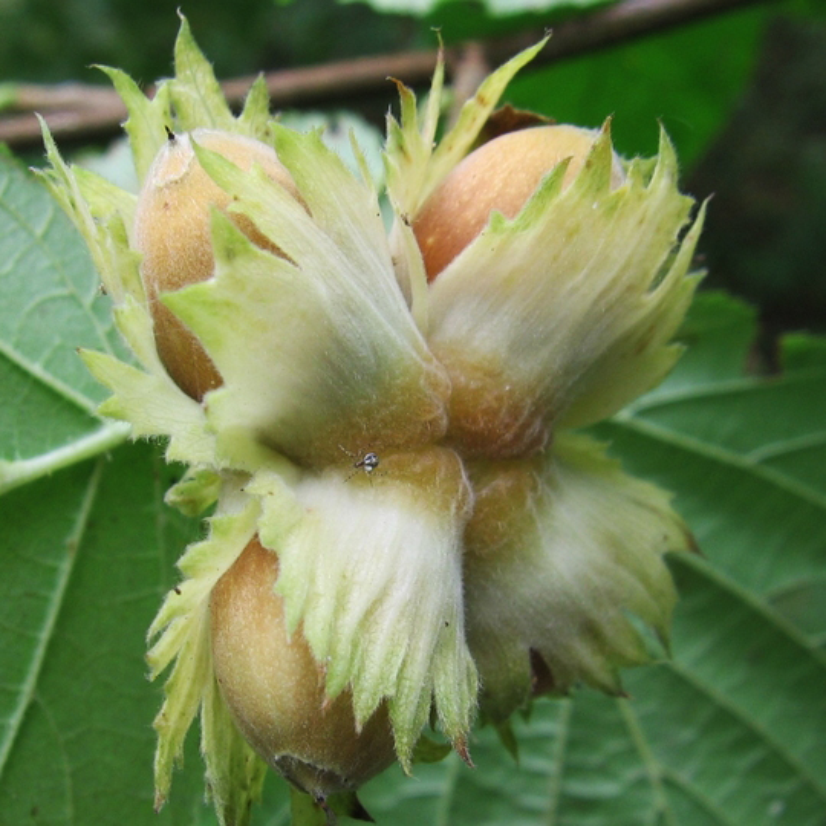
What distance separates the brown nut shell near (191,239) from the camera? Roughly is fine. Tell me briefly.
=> Depth: 4 inches.
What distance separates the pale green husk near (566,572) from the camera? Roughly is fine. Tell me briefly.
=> Depth: 4 inches.
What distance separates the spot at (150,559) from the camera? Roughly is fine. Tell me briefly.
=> Depth: 5 inches.
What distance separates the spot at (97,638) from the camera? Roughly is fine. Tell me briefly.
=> Depth: 5 inches.
